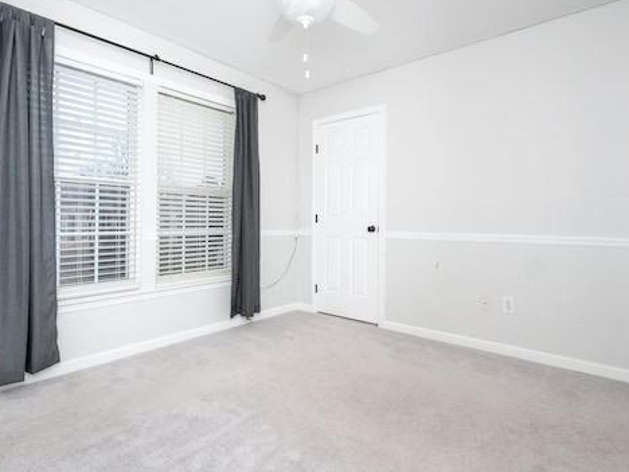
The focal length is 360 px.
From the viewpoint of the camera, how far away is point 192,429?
188 centimetres

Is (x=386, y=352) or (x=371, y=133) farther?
(x=371, y=133)

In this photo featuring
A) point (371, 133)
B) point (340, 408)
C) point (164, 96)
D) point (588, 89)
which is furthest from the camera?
point (371, 133)

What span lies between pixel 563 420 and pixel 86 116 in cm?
363

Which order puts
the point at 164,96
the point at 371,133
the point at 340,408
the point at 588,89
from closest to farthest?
the point at 340,408 < the point at 588,89 < the point at 164,96 < the point at 371,133

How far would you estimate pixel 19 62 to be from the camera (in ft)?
7.28

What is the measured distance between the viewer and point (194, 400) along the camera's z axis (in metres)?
2.19

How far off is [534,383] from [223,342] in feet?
7.94

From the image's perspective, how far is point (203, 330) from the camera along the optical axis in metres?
3.41

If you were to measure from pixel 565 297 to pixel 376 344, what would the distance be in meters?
1.50

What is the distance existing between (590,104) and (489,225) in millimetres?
1117

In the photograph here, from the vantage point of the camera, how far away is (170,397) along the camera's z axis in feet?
7.30

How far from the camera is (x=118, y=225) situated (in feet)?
9.48

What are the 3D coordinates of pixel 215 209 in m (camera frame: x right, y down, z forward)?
(-0.98, -0.27, 3.58)

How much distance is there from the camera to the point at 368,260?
12.4 feet

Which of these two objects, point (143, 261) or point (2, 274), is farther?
point (143, 261)

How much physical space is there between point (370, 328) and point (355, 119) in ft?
7.28

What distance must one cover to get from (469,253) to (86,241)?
307 cm

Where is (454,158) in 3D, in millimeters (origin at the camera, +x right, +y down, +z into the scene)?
(1266, -704, 3159)

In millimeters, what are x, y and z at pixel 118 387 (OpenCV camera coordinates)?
(-1243, 965, 2351)

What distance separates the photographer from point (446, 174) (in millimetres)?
3214

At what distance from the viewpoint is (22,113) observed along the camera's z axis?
2227mm

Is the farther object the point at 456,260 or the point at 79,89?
the point at 456,260
